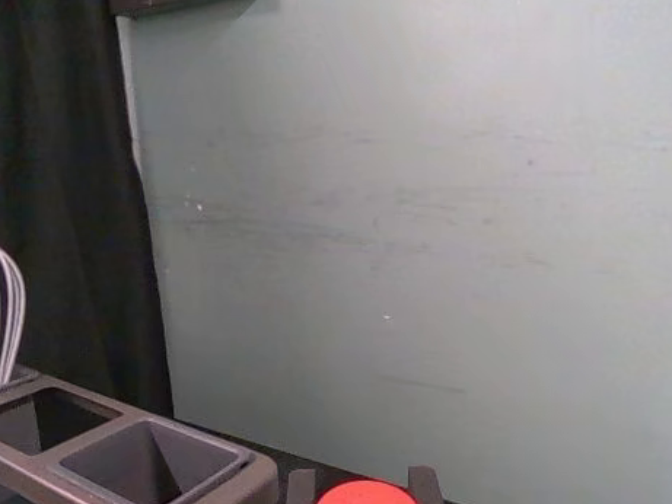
<question>Camera-to-point [671, 490] range? No need to be exact.</question>
<answer>approximately 64 cm</answer>
<question>Distance of point [238, 315] from the lens? No need to be exact.</question>
<answer>approximately 90 cm</answer>
<question>Check which of point [340, 86] and point [126, 101] is farther from the camera.</question>
<answer>point [126, 101]</answer>
<question>what is distance of point [416, 77] to the camera
No need to be exact.</question>
<answer>approximately 69 cm</answer>
<question>Estimate depth: point [130, 243]. No need to be exact.</question>
<answer>approximately 91 cm</answer>
<question>Camera-to-point [181, 359] range? No need to be exact.</question>
<answer>approximately 98 cm</answer>
